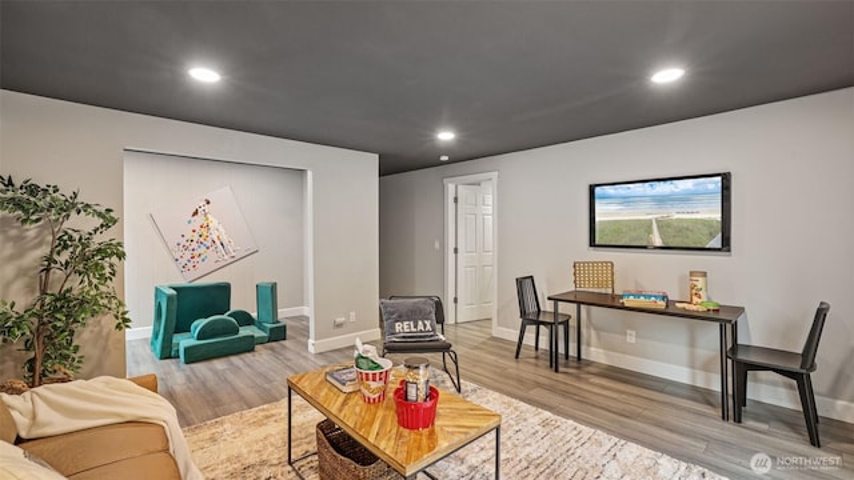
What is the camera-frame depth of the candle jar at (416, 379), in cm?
175.8
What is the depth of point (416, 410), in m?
1.725
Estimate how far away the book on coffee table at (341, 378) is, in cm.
221.1
